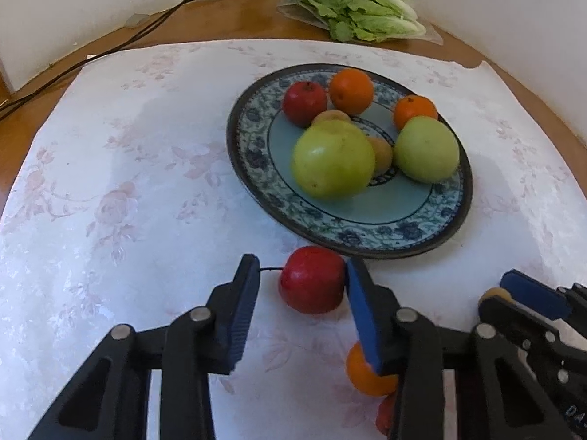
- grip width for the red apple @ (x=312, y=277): 2.8 cm
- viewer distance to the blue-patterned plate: 16.0 cm
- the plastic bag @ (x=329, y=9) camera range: 30.2 cm
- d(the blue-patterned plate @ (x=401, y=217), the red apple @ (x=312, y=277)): 7.9 cm
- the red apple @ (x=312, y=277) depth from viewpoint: 10.9 cm
